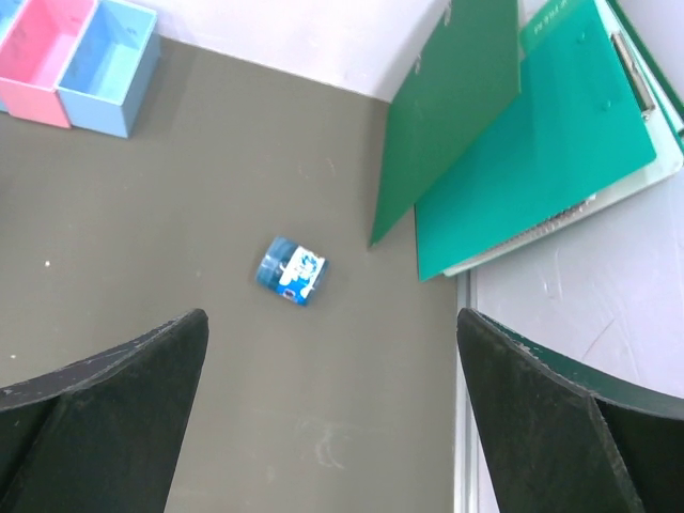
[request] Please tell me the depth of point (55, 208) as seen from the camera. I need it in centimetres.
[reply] 50.6 cm from the camera.
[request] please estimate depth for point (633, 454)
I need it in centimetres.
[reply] I'd say 6.1 cm.
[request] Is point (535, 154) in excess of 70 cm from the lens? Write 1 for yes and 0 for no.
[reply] 0
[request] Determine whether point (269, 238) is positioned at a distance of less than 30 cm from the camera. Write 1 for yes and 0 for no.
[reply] 0
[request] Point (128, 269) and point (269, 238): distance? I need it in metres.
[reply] I get 0.176 m.
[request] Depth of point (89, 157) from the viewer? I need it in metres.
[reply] Looks like 0.543 m.
